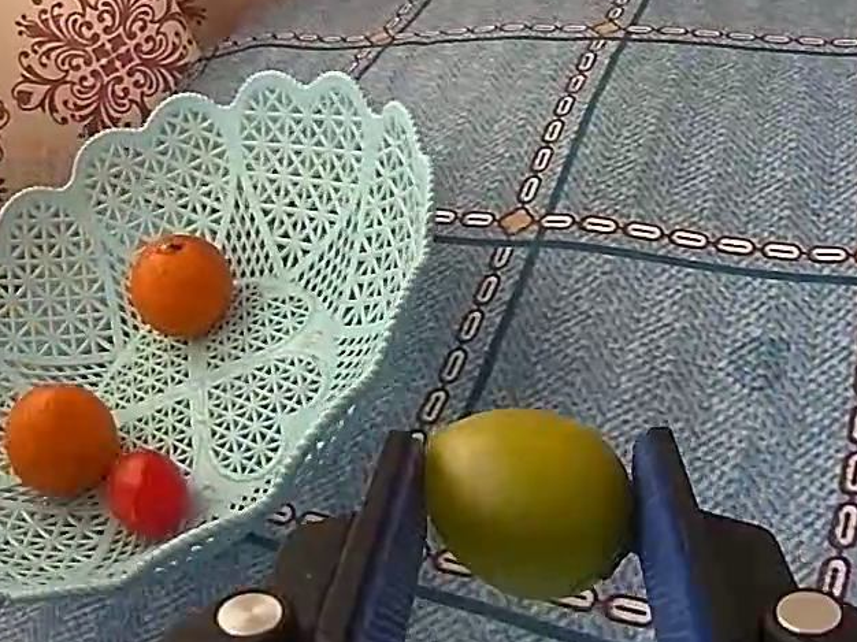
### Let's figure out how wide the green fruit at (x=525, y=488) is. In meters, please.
0.03 m

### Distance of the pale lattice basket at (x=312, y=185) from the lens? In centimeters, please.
31 cm

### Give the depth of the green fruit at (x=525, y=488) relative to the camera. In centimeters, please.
11 cm

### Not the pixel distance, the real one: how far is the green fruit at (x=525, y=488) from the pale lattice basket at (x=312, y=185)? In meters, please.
0.23 m

